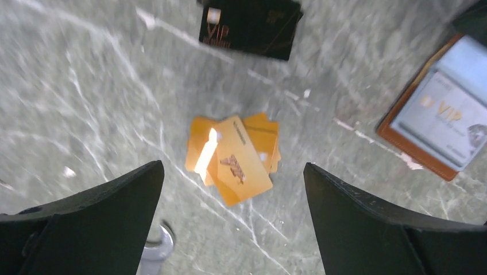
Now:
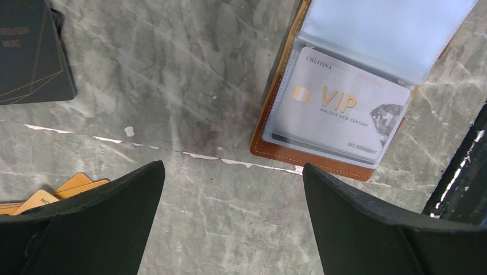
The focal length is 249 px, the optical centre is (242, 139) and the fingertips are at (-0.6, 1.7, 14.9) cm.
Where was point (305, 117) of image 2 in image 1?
[424, 118]
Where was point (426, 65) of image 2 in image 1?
out of view
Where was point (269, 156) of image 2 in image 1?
[388, 139]
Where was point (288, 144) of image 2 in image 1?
[405, 134]
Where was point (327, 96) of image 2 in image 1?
[442, 108]
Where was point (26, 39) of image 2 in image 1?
[278, 22]
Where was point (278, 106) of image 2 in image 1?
[409, 105]
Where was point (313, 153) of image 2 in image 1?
[420, 146]
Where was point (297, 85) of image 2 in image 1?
[425, 95]
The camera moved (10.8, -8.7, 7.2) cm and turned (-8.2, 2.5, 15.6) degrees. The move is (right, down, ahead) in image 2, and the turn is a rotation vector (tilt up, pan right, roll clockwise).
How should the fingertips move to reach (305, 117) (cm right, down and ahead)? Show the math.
Match in image 1: (424, 118)
Lens distortion: small
Corrected for the turn = (424, 118) rotated by (8.2, -2.5, -15.6) degrees = (397, 35)
Shift in x = 397 - 305 = 92 px
Pixels from centre = 397 - 242 = 155 px
Depth = (focal length * move right - pixels from centre * move ahead) / shift = (249 * 10.8 - 155 * 7.2) / 92 = (2689.2 - 1116) / 92 = 1573.2 / 92 = 17.1 cm
Right of the camera = (x - centre x) * depth / focal length = (305 - 242) * 17.1 / 249 = 4.3 cm
Down from the camera = (y - centre y) * depth / focal length = (117 - 139) * 17.1 / 249 = -1.5 cm
From the fingertips = (right, down, depth) - fingertips = (4.3, -1.5, 17.1) - (-0.6, 1.7, 14.9) = (4.9, -3.2, 2.2) cm
Between the fingers? no
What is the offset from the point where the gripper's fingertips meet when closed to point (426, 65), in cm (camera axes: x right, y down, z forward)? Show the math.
Match in image 1: out of view, so can't triangulate
Depth ≈ 16.1 cm
Right of the camera ≈ 12.1 cm
Down from the camera ≈ -4.9 cm
From the fingertips = (right, down, depth) - fingertips = (12.1, -4.9, 16.1) - (-0.6, 1.7, 14.9) = (12.7, -6.6, 1.2) cm
Between the fingers? no
